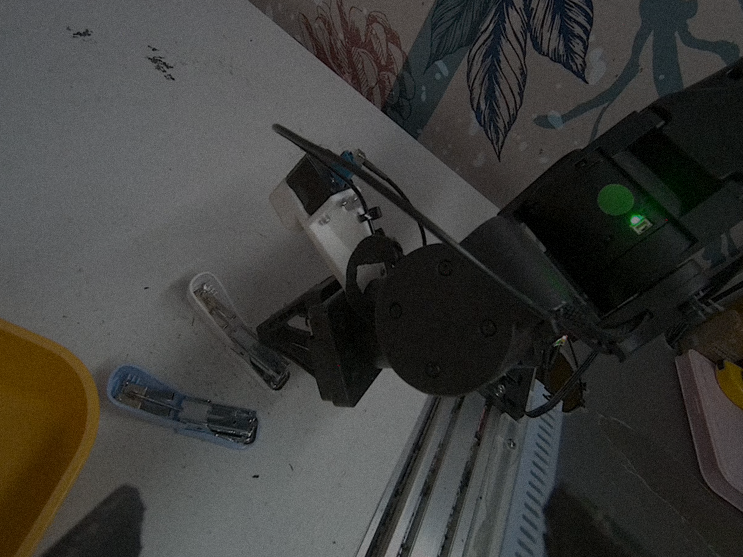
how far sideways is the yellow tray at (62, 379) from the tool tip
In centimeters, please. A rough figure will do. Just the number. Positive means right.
-17
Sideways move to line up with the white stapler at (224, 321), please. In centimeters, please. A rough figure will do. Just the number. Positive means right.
-10
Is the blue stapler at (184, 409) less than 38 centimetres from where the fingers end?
Yes.
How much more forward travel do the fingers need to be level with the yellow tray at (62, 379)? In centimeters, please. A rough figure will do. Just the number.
13
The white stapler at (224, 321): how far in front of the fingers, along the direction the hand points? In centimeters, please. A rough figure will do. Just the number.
24
